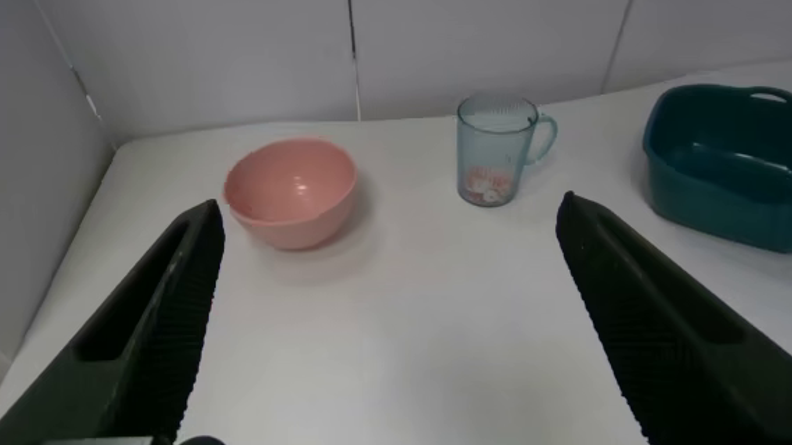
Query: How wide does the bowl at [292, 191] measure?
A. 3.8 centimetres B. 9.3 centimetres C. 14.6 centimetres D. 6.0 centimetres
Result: C. 14.6 centimetres
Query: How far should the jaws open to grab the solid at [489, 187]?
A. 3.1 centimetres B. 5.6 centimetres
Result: B. 5.6 centimetres
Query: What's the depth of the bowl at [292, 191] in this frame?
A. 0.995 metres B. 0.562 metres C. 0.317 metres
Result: B. 0.562 metres
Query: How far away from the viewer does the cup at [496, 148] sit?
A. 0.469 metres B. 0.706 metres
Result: A. 0.469 metres
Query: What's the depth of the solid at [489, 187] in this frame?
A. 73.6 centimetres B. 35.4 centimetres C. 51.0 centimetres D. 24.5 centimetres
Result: C. 51.0 centimetres
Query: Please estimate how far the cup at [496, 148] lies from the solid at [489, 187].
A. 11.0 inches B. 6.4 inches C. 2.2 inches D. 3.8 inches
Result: C. 2.2 inches
